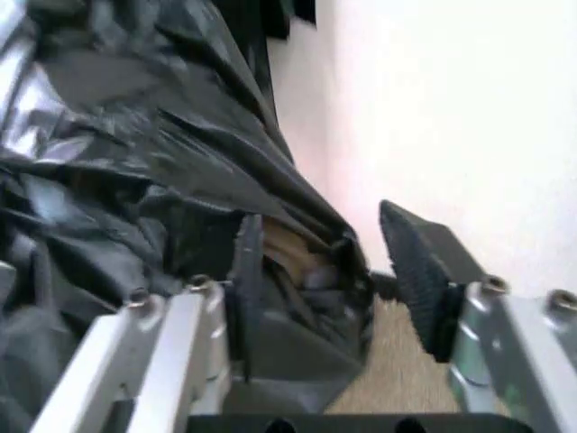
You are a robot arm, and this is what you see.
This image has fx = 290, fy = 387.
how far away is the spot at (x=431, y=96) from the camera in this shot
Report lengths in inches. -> About 14.4 inches.
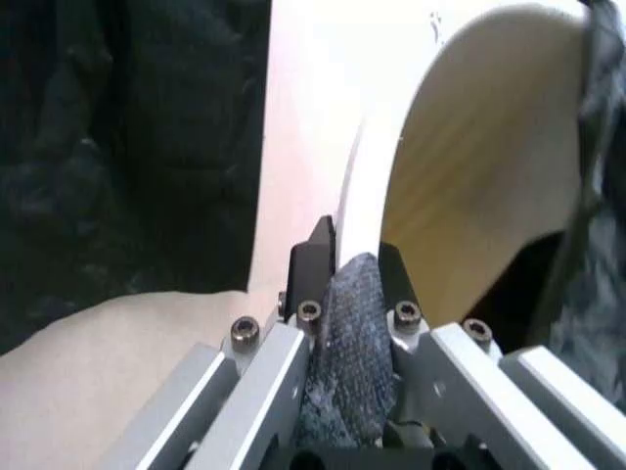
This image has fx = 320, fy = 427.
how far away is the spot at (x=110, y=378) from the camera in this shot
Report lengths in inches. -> About 15.1 inches.
